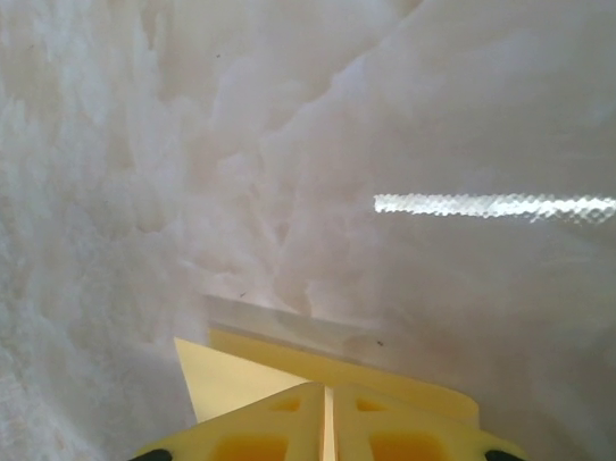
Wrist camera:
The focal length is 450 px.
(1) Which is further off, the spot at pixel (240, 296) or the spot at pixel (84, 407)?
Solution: Of the spot at pixel (240, 296) and the spot at pixel (84, 407), the one with the larger depth is the spot at pixel (84, 407).
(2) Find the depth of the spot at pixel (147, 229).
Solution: The spot at pixel (147, 229) lies at roughly 16.1 cm from the camera.
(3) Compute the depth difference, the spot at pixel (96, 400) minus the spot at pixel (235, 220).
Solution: The front-to-back separation from the spot at pixel (235, 220) back to the spot at pixel (96, 400) is 8.0 cm.
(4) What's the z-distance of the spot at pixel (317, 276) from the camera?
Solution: The camera sees the spot at pixel (317, 276) at a depth of 11.1 cm.
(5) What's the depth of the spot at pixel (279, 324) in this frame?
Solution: The distance between the lens and the spot at pixel (279, 324) is 12.3 cm.
